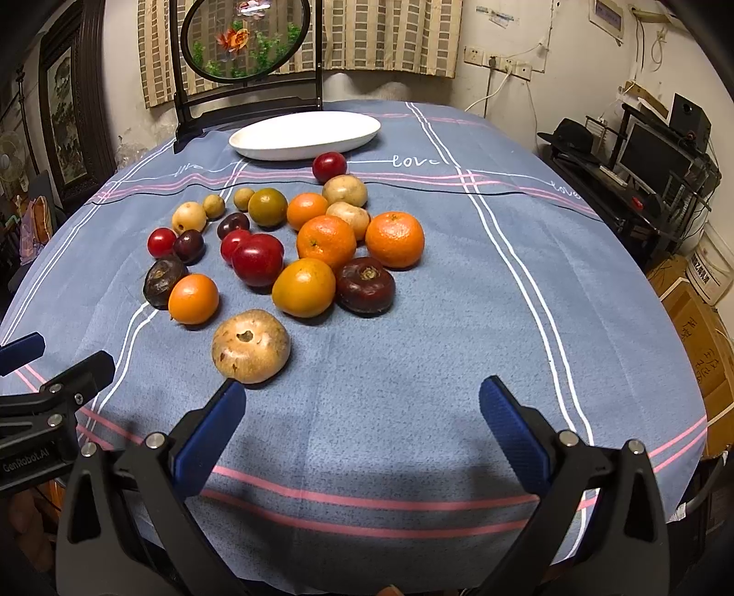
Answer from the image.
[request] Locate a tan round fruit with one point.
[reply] (250,345)
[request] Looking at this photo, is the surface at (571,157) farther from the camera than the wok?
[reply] This photo doesn't show any wok.
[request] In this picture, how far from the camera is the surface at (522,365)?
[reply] 15.8 cm.
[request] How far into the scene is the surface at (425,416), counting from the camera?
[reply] 14.0 cm.
